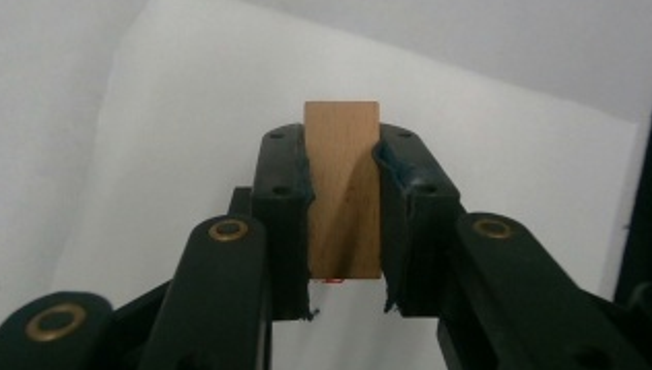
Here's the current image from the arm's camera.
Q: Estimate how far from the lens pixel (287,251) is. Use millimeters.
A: 83 mm.
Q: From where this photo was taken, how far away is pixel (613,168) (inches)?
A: 5.4 in.
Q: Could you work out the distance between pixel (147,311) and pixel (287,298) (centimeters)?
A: 2.6 cm.
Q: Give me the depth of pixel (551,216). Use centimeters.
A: 13.4 cm.
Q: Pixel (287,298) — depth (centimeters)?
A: 8.5 cm.
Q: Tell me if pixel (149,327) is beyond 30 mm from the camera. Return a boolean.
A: True
